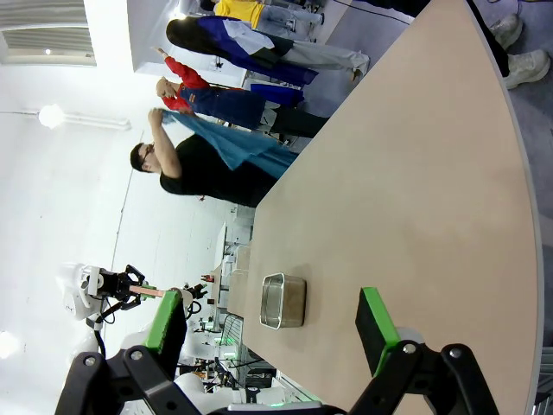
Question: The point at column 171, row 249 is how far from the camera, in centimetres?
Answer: approx. 485 centimetres

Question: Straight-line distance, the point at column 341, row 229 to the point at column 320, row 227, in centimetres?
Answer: approx. 10 centimetres

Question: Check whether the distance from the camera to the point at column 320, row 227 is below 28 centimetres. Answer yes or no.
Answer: no

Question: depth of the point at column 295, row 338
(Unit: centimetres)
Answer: approx. 68 centimetres

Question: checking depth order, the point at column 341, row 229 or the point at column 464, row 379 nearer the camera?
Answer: the point at column 464, row 379

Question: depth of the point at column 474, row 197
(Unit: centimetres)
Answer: approx. 28 centimetres

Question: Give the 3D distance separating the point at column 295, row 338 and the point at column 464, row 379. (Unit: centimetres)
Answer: approx. 66 centimetres

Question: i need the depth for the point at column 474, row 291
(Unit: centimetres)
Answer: approx. 26 centimetres

